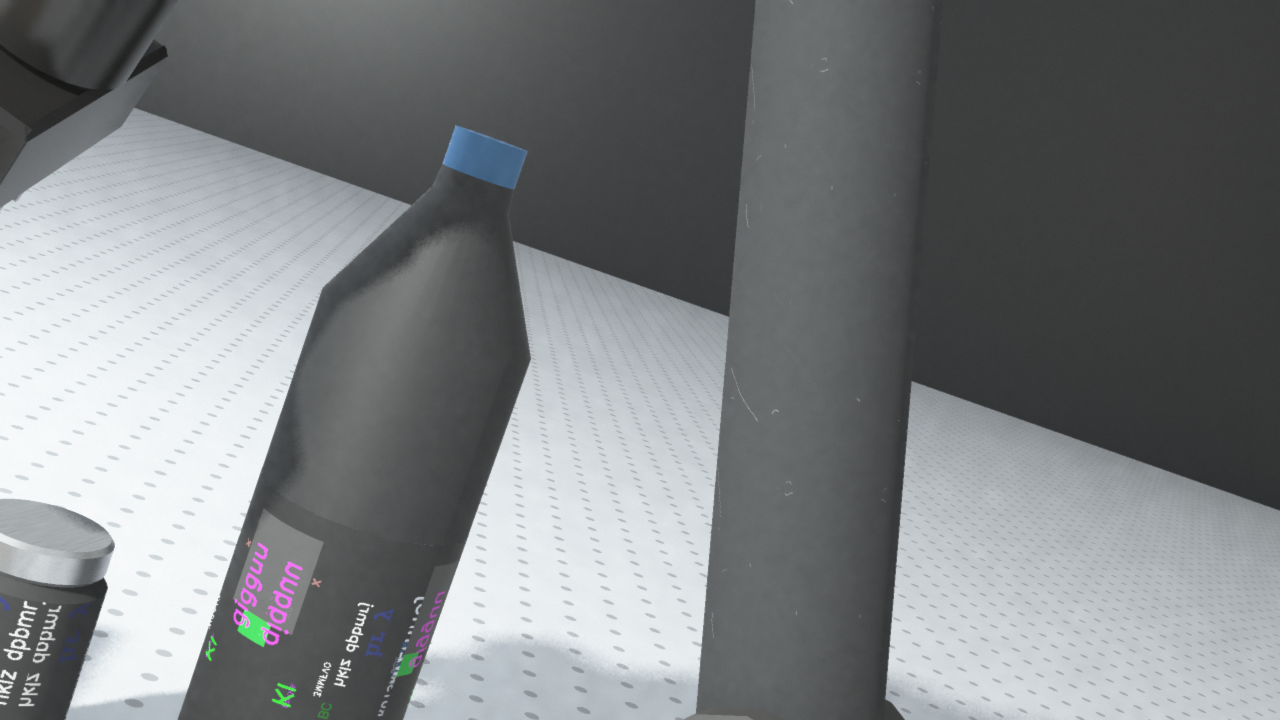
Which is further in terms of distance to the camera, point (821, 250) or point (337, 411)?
point (337, 411)

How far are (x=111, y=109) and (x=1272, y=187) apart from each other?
4.078 meters

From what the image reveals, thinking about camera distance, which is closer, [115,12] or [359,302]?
[115,12]

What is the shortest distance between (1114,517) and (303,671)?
2.425 meters

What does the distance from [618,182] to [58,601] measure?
3427 mm

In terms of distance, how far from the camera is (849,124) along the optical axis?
357 millimetres

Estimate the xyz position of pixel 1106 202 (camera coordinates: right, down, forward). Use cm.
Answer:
(123.0, -41.5, 410.3)

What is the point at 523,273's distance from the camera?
3291 mm

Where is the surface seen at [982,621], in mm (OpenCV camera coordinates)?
(347, 265, 1575)

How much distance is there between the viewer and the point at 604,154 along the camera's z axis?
396.3 cm

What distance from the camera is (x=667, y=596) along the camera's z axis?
1250mm

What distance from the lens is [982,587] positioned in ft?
5.730

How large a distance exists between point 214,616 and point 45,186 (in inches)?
66.78

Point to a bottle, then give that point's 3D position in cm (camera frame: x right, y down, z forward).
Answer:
(376, 462), at (-10.0, 3.9, 59.0)

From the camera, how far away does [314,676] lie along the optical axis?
1.973 feet

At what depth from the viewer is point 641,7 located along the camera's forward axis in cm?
391.0

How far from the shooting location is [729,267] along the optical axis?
404.0cm

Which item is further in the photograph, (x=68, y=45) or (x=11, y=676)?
(x=11, y=676)
